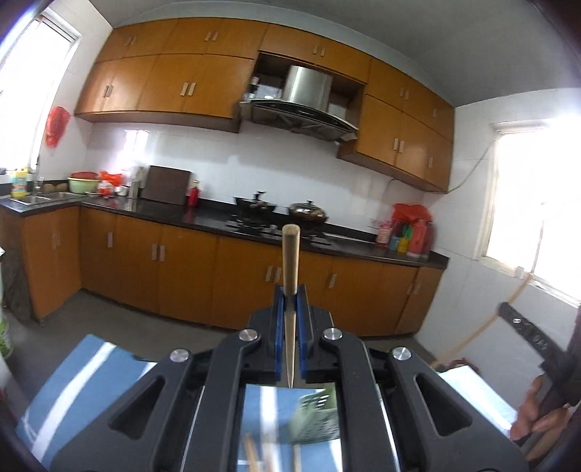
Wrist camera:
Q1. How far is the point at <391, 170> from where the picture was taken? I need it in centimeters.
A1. 178.3

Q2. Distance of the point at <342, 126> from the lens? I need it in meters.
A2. 1.415

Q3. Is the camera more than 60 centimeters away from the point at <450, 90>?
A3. Yes.

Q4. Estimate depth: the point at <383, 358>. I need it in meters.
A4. 0.069

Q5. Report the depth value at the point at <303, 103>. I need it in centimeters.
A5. 145.5

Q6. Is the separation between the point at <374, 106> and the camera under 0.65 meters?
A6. No.

